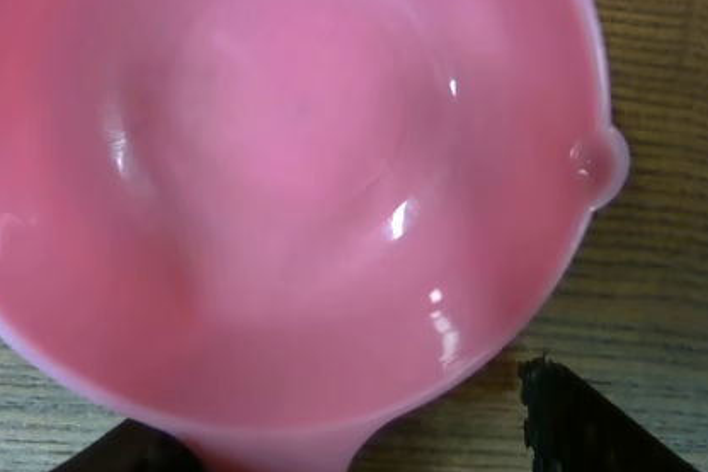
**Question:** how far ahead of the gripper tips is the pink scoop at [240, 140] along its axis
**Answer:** 1.7 centimetres

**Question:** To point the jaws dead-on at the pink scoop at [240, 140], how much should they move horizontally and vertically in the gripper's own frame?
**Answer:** 2.5 centimetres left, then 3.9 centimetres up

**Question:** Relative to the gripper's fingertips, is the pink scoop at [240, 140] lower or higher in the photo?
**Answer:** higher

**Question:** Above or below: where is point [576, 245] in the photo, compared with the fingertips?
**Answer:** above

